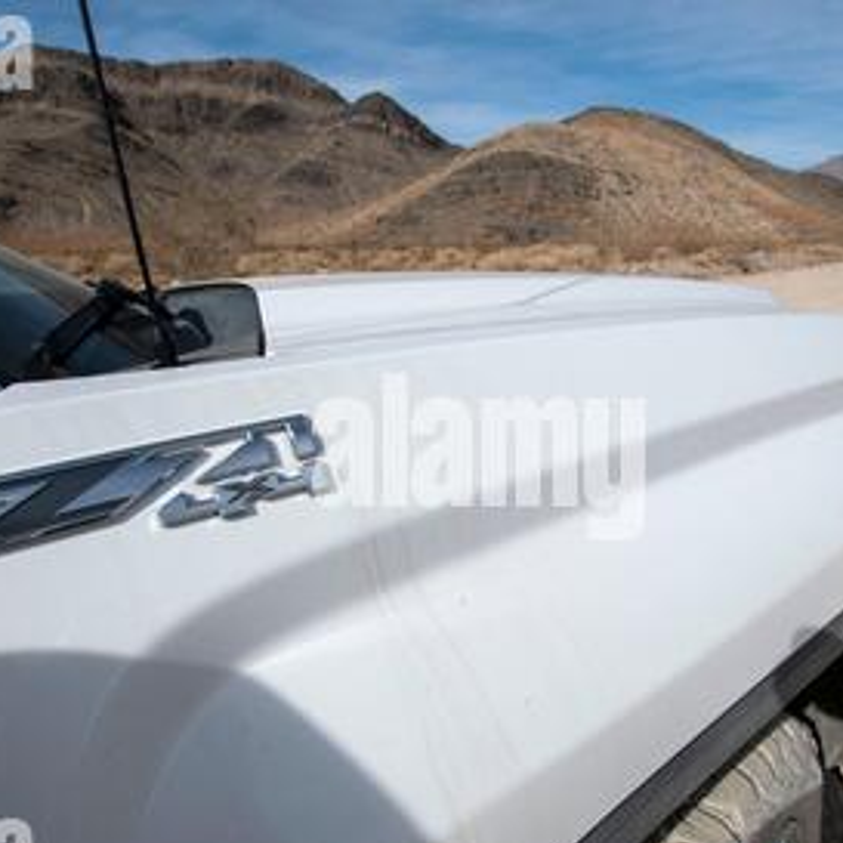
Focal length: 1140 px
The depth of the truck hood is 1.84 m.
